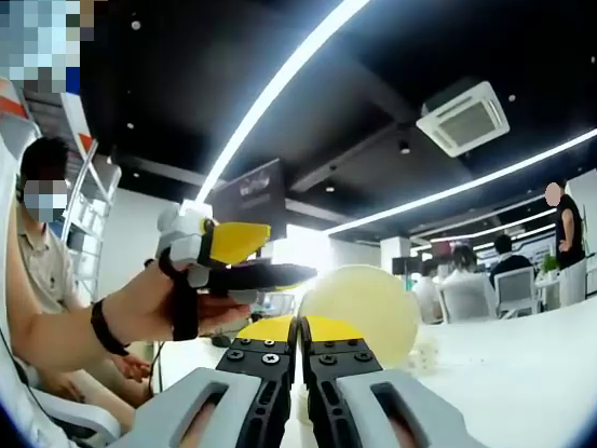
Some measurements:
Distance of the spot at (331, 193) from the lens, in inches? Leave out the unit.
190.8
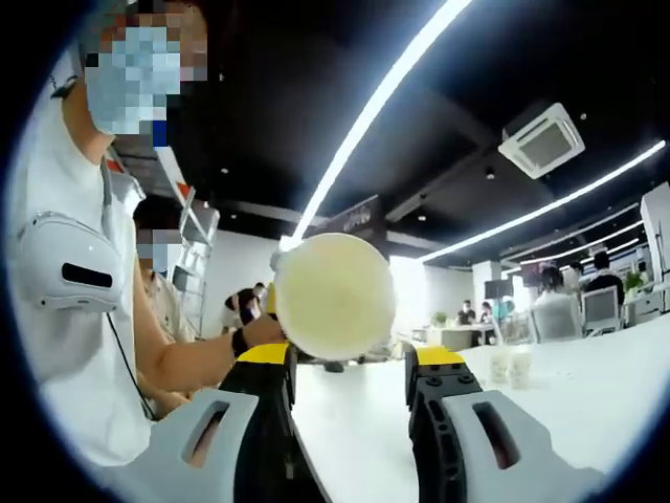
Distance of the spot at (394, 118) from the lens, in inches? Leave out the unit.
92.3
